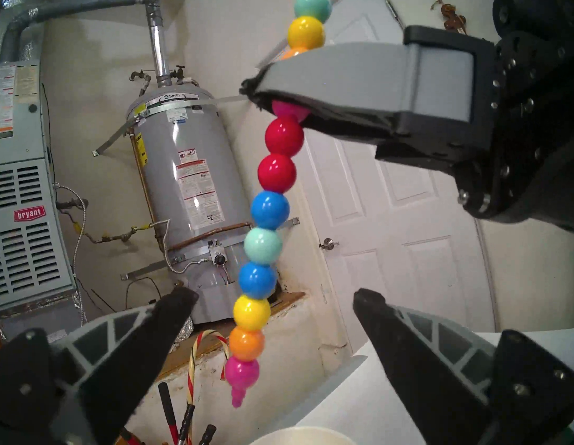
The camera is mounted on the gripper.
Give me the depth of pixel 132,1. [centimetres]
122.7 centimetres
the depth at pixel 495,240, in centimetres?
92.9 centimetres
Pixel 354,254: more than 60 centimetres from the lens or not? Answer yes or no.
yes
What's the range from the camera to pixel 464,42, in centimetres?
7.2 centimetres
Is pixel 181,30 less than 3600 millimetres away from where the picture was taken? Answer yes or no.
yes
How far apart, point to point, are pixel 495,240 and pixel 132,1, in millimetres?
2246 millimetres
